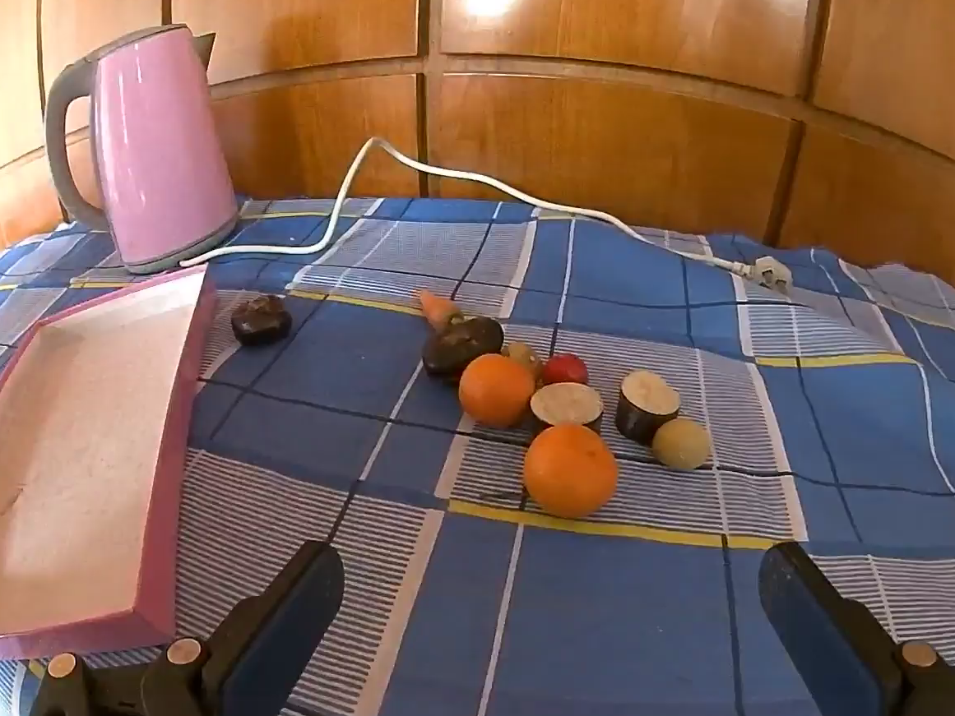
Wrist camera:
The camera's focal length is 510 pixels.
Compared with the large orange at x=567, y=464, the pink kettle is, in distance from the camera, farther.
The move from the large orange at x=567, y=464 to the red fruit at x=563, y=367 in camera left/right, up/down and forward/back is 0.0 cm to the left, 4.3 cm up and 7.1 cm forward.
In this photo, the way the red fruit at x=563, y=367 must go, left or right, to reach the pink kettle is left.
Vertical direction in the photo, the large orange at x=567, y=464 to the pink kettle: up.
